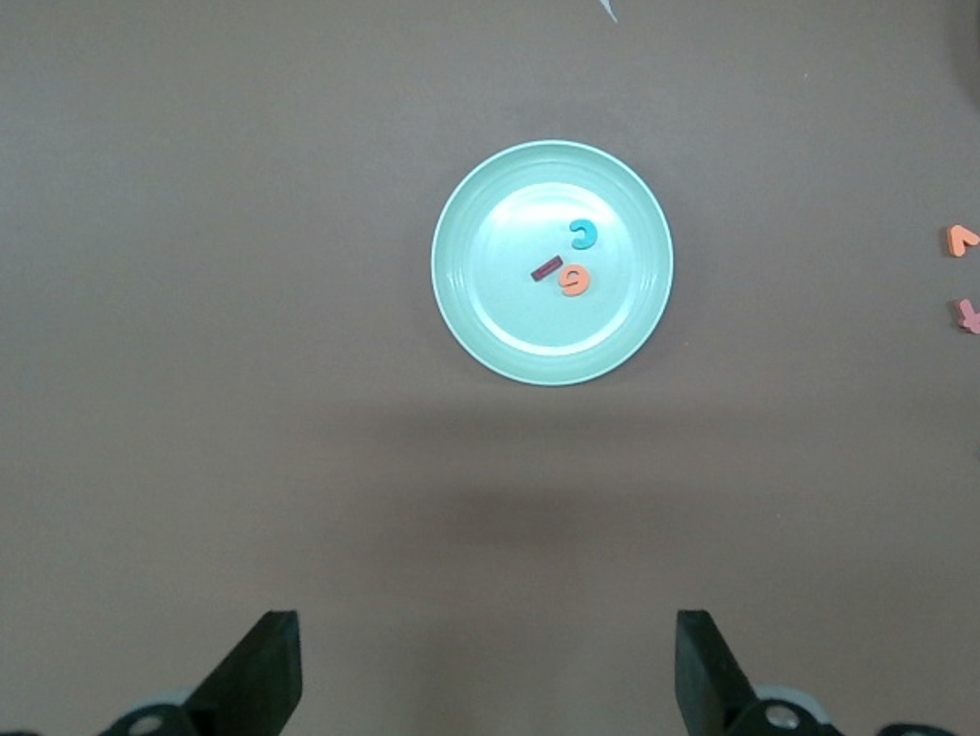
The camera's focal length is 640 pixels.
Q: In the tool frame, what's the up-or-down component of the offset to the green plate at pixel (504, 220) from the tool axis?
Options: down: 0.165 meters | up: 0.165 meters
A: up: 0.165 meters
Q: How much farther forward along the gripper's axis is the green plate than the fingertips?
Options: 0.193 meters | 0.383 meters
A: 0.383 meters
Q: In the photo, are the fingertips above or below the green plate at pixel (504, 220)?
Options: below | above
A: below
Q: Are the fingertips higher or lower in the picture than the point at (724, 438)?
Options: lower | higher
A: lower
